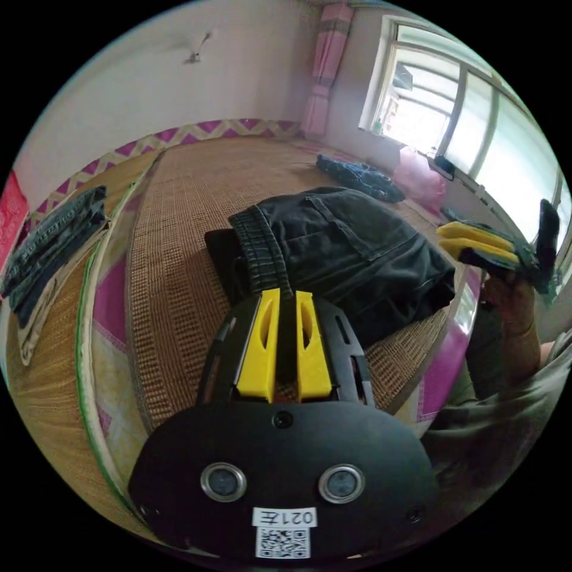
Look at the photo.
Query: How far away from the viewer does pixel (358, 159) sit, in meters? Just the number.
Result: 1.018
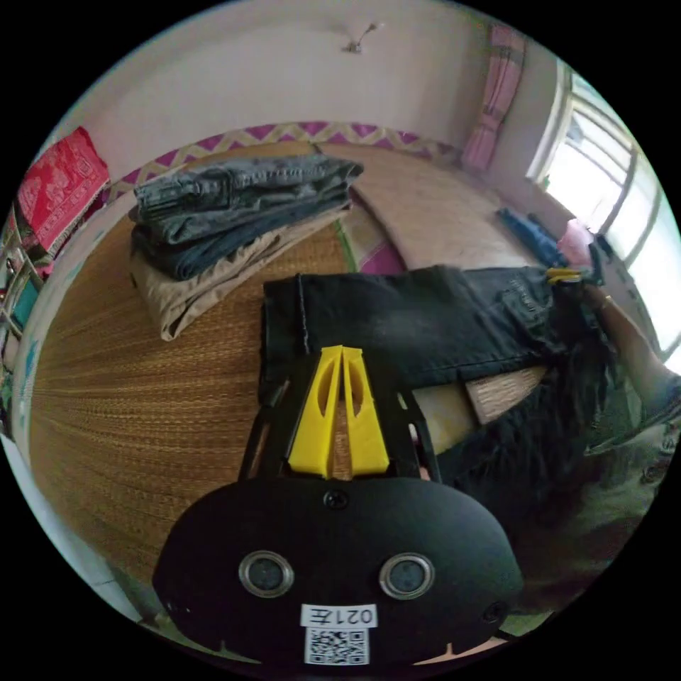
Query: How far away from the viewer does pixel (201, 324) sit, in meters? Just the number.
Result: 0.209
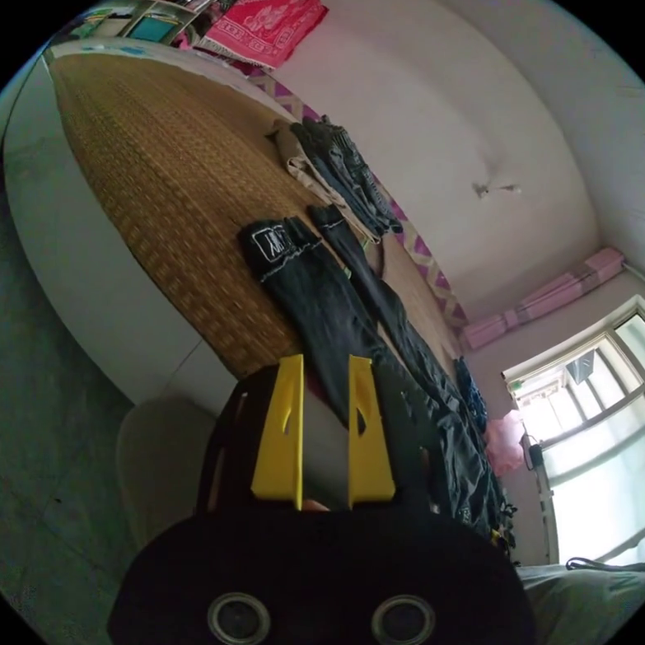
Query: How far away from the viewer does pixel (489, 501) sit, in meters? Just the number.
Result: 0.502
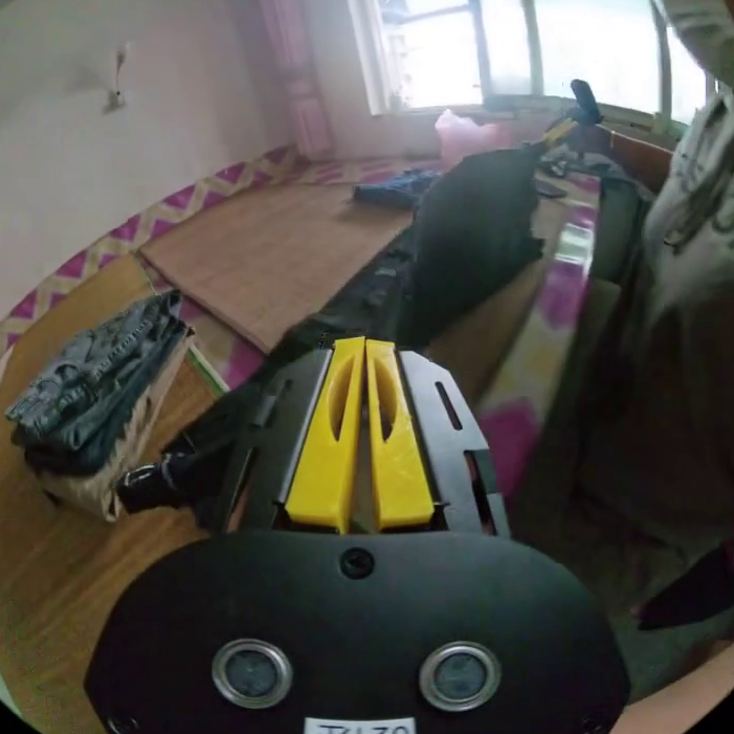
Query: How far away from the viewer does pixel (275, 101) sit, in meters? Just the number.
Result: 1.477
